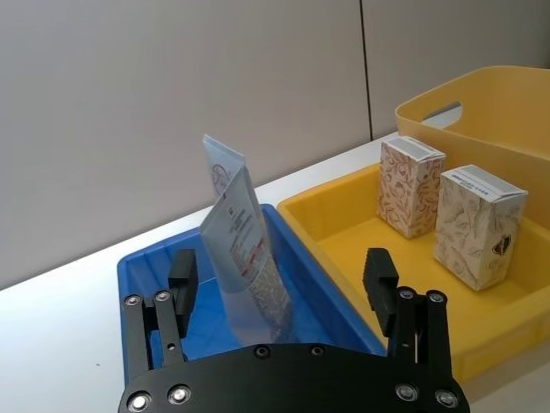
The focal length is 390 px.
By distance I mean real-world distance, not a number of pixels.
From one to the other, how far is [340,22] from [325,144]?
0.605ft

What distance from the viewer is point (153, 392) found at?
0.104 metres

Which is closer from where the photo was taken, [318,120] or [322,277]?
[322,277]

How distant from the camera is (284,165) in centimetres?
63.9

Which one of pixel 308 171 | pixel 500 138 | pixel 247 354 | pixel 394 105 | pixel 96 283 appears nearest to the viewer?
pixel 247 354

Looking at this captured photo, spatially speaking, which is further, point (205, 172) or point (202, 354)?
point (205, 172)

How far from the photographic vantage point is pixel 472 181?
0.339 m

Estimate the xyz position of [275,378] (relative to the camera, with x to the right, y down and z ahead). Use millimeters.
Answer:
(0, 48, 108)

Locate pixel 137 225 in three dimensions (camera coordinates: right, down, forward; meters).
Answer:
(-0.199, 0.028, 0.562)

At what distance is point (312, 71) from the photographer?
1.934 feet

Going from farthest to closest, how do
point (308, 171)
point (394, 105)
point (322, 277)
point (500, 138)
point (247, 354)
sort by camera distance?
point (394, 105) → point (308, 171) → point (500, 138) → point (322, 277) → point (247, 354)

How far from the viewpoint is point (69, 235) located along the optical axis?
20.42 inches

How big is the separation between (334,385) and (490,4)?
76.5 centimetres

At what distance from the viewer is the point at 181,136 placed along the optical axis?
0.536m

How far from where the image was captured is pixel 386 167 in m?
0.444

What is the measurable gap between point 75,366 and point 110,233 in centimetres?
21.1

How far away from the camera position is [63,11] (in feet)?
1.337

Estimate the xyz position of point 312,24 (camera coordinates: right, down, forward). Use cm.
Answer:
(5.3, -25.5, 55.6)

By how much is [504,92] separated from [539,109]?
48 millimetres

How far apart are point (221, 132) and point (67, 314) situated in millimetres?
305

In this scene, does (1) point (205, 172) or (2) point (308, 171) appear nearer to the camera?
(1) point (205, 172)

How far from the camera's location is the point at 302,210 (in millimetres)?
436

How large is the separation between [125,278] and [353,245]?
0.820 ft
